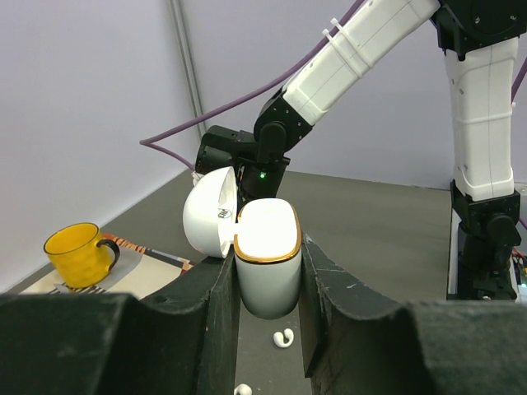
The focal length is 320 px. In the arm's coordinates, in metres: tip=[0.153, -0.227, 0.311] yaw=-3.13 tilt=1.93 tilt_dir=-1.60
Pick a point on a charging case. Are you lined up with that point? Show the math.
Charging case: at (266, 234)
Spot straight below the gripper: below the image
Offset right in the image ≈ 0.002 m
Offset up in the image ≈ -0.027 m, ignoring height (the point only appears above the landing spot because of the viewpoint)
Image right, in the arm's axes = (cos(yaw), sin(yaw)) = (cos(-3.13), sin(-3.13)) = (-1.000, -0.012)
Image up, in the arm's axes = (-sin(yaw), cos(yaw)) = (0.012, -1.000)
Move = offset right × image right + offset up × image up = 0.002 × (-1.000, -0.012) + (-0.027) × (0.012, -1.000) = (-0.002, 0.027) m
Goal = tip + move = (0.153, -0.227) + (-0.002, 0.027) = (0.151, -0.200) m
Length of the move = √((-0.002)² + 0.027²) = 0.027 m
Lined up (within 0.02 m)? 0.027 ≥ 0.02, so no
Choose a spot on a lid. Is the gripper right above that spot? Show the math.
Lid: at (211, 205)
Spot straight below the gripper: below the image
Offset right in the image ≈ -0.015 m
Offset up in the image ≈ -0.028 m, ignoring height (the point only appears above the landing spot because of the viewpoint)
Image right, in the arm's axes = (cos(yaw), sin(yaw)) = (cos(-3.13), sin(-3.13)) = (-1.000, -0.012)
Image up, in the arm's axes = (-sin(yaw), cos(yaw)) = (0.012, -1.000)
Move = offset right × image right + offset up × image up = -0.015 × (-1.000, -0.012) + (-0.028) × (0.012, -1.000) = (0.015, 0.028) m
Goal = tip + move = (0.153, -0.227) + (0.015, 0.028) = (0.168, -0.199) m
Length of the move = √(0.015² + 0.028²) = 0.032 m
Lined up (within 0.02 m)? 0.032 ≥ 0.02, so no
